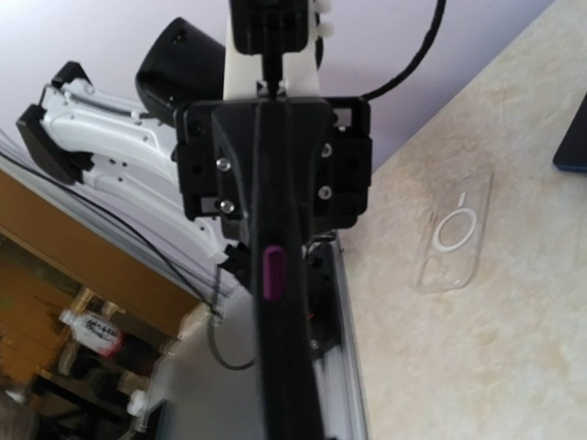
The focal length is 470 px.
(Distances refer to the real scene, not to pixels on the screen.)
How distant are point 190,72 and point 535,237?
0.321 metres

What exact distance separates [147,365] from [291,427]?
3.300 feet

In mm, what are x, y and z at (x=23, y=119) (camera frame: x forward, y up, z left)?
(421, 100, 263)

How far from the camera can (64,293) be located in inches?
175.01

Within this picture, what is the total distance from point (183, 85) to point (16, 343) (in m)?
4.902

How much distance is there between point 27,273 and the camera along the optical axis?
4306mm

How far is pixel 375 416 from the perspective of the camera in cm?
41.9

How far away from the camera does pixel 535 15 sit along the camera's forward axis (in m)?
0.632

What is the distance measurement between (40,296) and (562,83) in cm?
488.3

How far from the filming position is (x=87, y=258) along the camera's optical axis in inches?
63.41

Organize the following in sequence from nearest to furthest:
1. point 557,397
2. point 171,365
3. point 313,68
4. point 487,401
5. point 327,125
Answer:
1. point 327,125
2. point 313,68
3. point 557,397
4. point 487,401
5. point 171,365

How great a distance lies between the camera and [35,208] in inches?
60.81

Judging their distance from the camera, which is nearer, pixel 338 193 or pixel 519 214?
pixel 338 193

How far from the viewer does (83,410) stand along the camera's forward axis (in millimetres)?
3275

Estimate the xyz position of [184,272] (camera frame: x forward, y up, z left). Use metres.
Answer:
(0.865, -0.098, 0.196)

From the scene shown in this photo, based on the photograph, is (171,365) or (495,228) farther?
(171,365)

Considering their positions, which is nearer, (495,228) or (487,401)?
(487,401)

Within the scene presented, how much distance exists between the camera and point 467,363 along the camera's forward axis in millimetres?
373

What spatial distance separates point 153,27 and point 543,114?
537mm

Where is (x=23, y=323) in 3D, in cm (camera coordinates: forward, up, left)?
(424.9, -102.9, 265.8)

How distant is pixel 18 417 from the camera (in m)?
2.367

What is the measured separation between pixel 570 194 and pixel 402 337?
212 millimetres

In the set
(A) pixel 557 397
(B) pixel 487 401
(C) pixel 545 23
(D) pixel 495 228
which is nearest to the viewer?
(A) pixel 557 397
